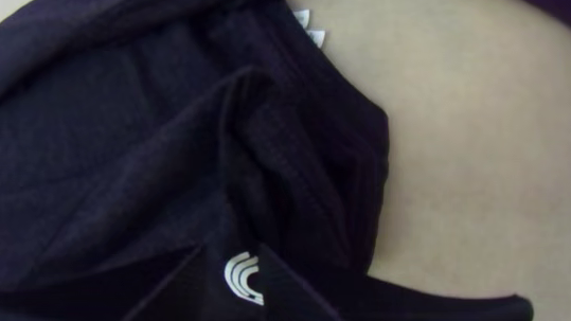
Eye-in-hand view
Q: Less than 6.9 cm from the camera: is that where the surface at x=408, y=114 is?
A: No
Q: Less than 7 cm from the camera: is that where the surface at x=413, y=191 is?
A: No
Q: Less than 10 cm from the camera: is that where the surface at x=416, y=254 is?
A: No
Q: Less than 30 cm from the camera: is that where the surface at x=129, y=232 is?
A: Yes
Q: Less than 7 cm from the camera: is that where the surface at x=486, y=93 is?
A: No
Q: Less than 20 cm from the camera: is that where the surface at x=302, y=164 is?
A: Yes
